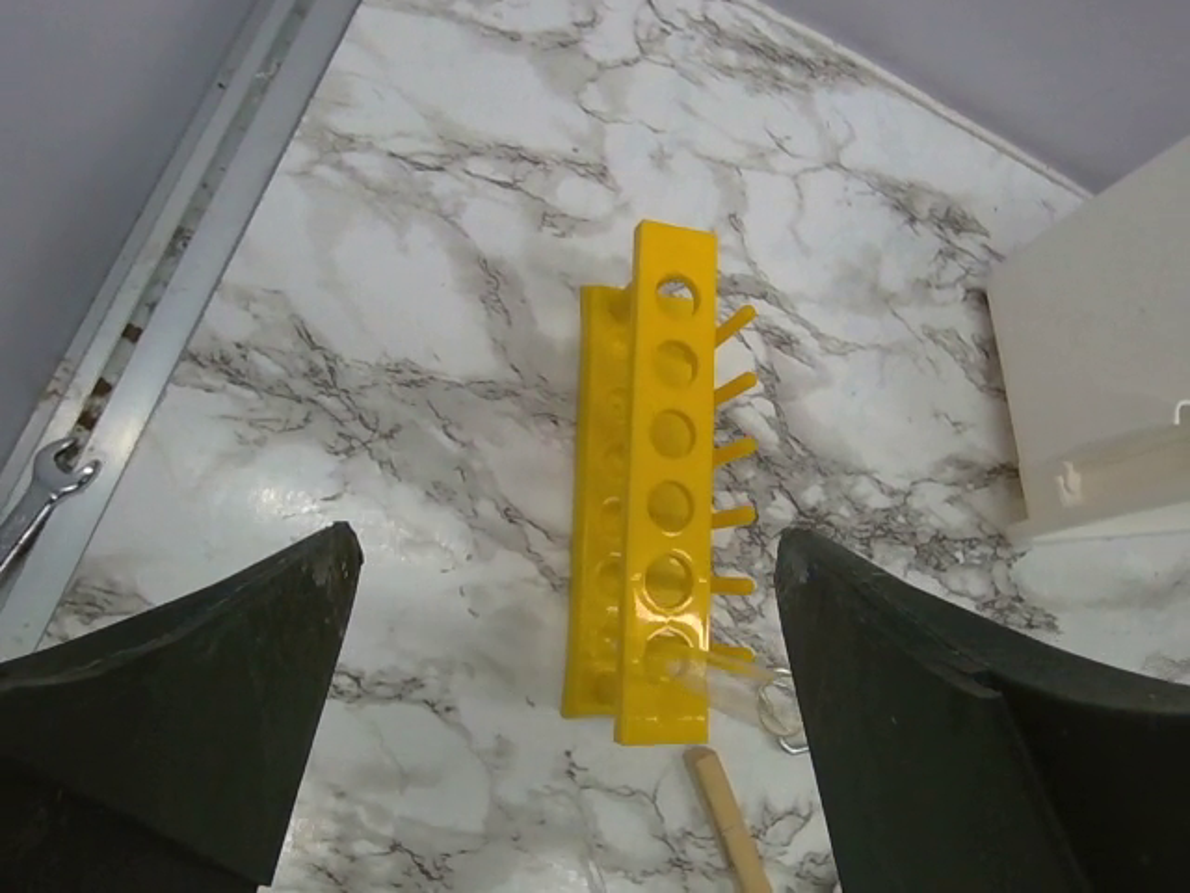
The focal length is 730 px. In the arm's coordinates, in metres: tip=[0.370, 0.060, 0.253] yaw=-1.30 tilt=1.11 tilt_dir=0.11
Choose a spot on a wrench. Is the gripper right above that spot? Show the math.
Wrench: at (56, 482)
Going straight down, the gripper lands at: (444, 585)
Gap right in the picture ≈ -0.180 m
Gap up in the picture ≈ 0.046 m
Picture right, in the arm's axes = (cos(yaw), sin(yaw)) = (cos(-1.30), sin(-1.30)) = (0.267, -0.964)
Picture up, in the arm's axes = (-sin(yaw), cos(yaw)) = (0.964, 0.267)
Move = gap right × picture right + gap up × picture up = -0.180 × (0.267, -0.964) + 0.046 × (0.964, 0.267) = (-0.004, 0.186) m
New position = tip + move = (0.370, 0.060) + (-0.004, 0.186) = (0.366, 0.246) m
Length of the move = √((-0.004)² + 0.186²) = 0.186 m
Lined up (within 0.02 m)? 0.186 ≥ 0.02, so no
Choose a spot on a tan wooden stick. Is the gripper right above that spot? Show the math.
Tan wooden stick: at (703, 763)
Going straight down, the gripper lands at: (444, 585)
Gap right in the picture ≈ 0.134 m
Gap up in the picture ≈ -0.091 m
Picture right, in the arm's axes = (cos(yaw), sin(yaw)) = (cos(-1.30), sin(-1.30)) = (0.267, -0.964)
Picture up, in the arm's axes = (-sin(yaw), cos(yaw)) = (0.964, 0.267)
Move = gap right × picture right + gap up × picture up = 0.134 × (0.267, -0.964) + (-0.091) × (0.964, 0.267) = (-0.052, -0.153) m
New position = tip + move = (0.370, 0.060) + (-0.052, -0.153) = (0.318, -0.093) m
Length of the move = √((-0.052)² + (-0.153)²) = 0.162 m
Lined up (within 0.02 m)? 0.162 ≥ 0.02, so no
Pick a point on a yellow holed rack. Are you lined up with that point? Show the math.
Yellow holed rack: at (642, 577)
Going straight down, the gripper lands at: (444, 585)
Gap right in the picture ≈ 0.071 m
Gap up in the picture ≈ 0.001 m
Picture right, in the arm's axes = (cos(yaw), sin(yaw)) = (cos(-1.30), sin(-1.30)) = (0.267, -0.964)
Picture up, in the arm's axes = (-sin(yaw), cos(yaw)) = (0.964, 0.267)
Move = gap right × picture right + gap up × picture up = 0.071 × (0.267, -0.964) + 0.001 × (0.964, 0.267) = (0.020, -0.068) m
New position = tip + move = (0.370, 0.060) + (0.020, -0.068) = (0.390, -0.008) m
Length of the move = √(0.020² + (-0.068)²) = 0.071 m
Lined up (within 0.02 m)? 0.071 ≥ 0.02, so no
